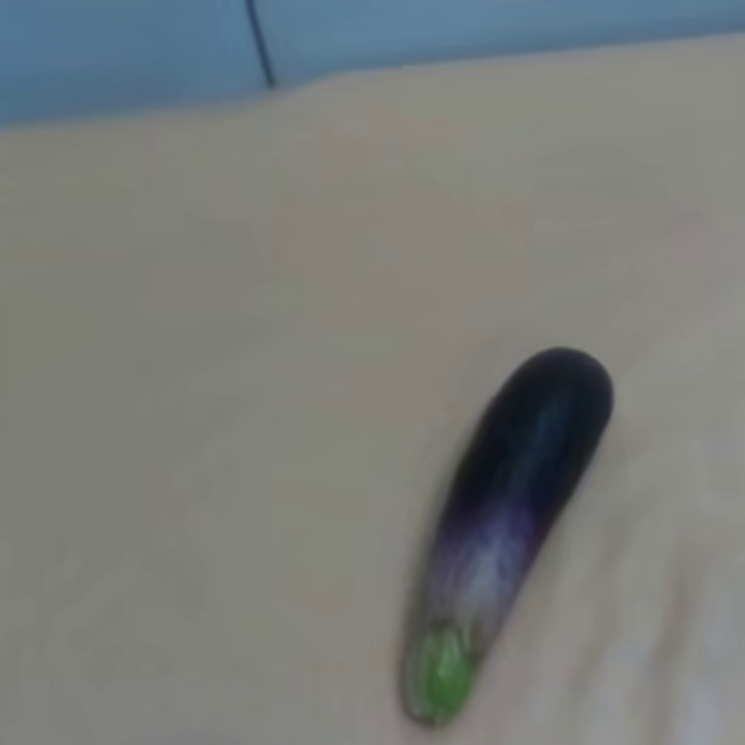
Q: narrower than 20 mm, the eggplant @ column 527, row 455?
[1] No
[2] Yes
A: 1
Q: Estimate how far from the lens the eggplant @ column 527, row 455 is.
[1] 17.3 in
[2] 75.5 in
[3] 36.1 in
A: 1
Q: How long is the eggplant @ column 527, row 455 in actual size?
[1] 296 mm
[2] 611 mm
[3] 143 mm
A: 3
